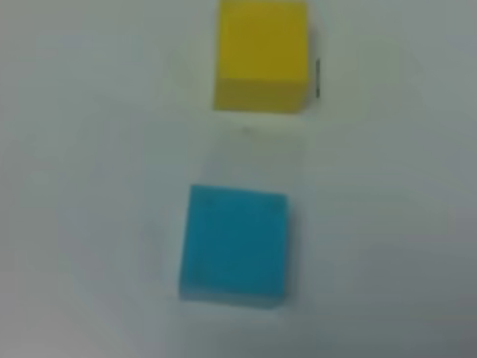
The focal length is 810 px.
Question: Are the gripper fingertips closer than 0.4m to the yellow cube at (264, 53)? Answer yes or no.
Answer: yes

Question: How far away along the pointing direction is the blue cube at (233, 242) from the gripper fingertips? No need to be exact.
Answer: 16cm

